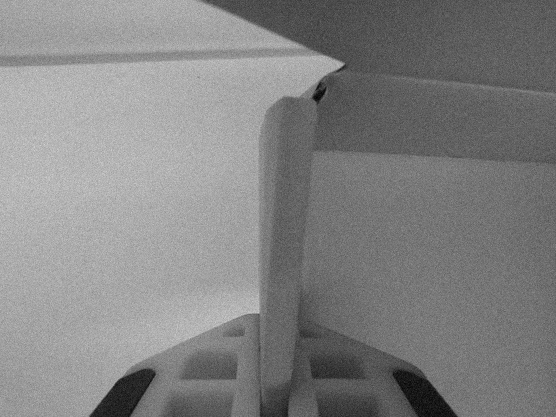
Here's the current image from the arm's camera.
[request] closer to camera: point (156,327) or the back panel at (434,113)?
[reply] The back panel at (434,113) is nearer.
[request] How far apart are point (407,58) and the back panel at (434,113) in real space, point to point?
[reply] Somewhere around 27 millimetres.
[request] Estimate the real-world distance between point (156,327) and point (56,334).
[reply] 72 millimetres
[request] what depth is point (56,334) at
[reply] The camera is 250 millimetres from point (56,334).
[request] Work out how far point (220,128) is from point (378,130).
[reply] Just about 254 millimetres.
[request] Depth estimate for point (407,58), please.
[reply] That's 115 millimetres.
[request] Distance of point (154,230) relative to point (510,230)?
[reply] I'd say 259 millimetres.
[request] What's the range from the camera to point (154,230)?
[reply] About 299 millimetres.
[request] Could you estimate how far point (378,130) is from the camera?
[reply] That's 138 millimetres.
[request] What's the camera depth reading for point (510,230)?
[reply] About 142 millimetres from the camera.
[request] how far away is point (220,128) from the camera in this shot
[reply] I'd say 365 millimetres.
